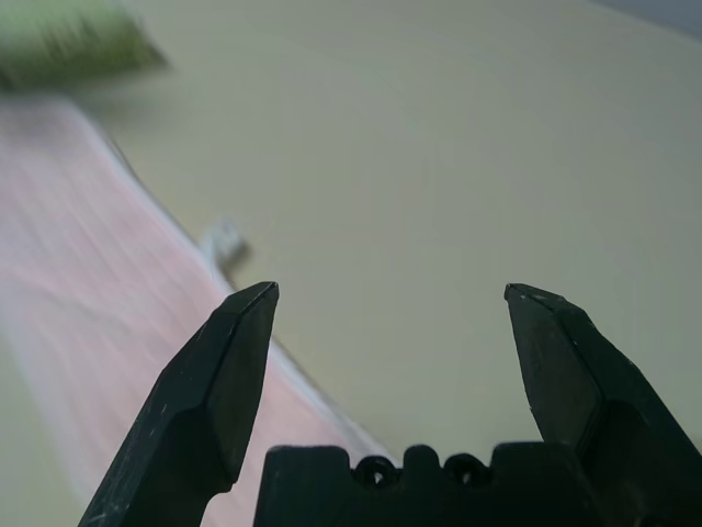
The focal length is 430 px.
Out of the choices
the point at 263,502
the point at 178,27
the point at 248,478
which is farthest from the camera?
the point at 178,27

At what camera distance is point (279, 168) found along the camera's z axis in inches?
14.50

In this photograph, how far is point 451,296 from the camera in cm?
30.2

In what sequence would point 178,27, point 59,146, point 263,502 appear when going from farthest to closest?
point 178,27 → point 59,146 → point 263,502

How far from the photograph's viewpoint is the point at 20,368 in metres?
0.227

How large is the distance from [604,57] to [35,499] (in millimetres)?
821

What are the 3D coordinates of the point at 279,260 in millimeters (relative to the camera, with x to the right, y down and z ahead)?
(-46, -2, 302)

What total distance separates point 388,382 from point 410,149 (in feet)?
0.800

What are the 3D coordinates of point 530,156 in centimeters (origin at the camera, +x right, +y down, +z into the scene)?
(18.9, -11.0, 43.4)

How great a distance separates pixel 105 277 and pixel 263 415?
0.132m

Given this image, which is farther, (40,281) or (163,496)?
(40,281)

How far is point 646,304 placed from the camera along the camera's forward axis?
12.72 inches

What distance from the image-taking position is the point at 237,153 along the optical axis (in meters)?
0.376

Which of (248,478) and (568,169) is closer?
(248,478)

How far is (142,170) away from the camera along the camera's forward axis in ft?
1.127

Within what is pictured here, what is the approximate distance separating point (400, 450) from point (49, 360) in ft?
0.642

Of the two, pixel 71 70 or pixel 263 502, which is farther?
pixel 71 70

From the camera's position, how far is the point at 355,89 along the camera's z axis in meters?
0.478

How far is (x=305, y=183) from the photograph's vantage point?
1.180 ft

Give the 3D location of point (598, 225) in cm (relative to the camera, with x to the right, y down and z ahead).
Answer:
(22.5, -3.4, 37.7)

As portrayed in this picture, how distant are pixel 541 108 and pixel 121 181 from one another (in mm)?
462

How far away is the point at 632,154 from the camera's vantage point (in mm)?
467

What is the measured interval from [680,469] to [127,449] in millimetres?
86
